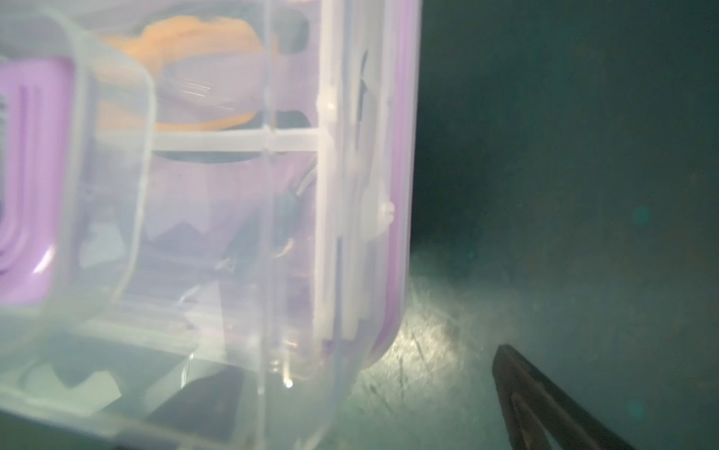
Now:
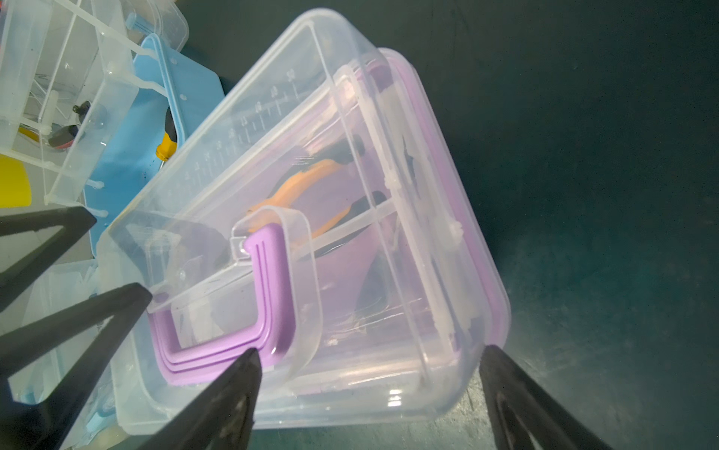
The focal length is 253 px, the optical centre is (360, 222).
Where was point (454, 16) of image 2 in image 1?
out of view
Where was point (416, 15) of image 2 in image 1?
out of view
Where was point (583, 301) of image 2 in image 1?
[502, 95]
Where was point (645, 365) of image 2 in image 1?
[552, 144]
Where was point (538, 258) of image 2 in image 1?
[461, 59]
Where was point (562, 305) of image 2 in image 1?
[484, 104]
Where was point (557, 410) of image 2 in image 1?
on the gripper
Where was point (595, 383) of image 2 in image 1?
[513, 176]
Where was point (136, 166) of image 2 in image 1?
out of view
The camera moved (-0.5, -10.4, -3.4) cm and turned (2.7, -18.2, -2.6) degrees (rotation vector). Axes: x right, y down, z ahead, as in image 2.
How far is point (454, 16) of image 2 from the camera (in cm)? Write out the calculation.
Same point in image 1: out of view, so can't triangulate
Depth by eye ≈ 19.5 cm
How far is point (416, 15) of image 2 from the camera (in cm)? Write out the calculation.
Same point in image 1: out of view, so can't triangulate
Depth by eye ≈ 20.9 cm
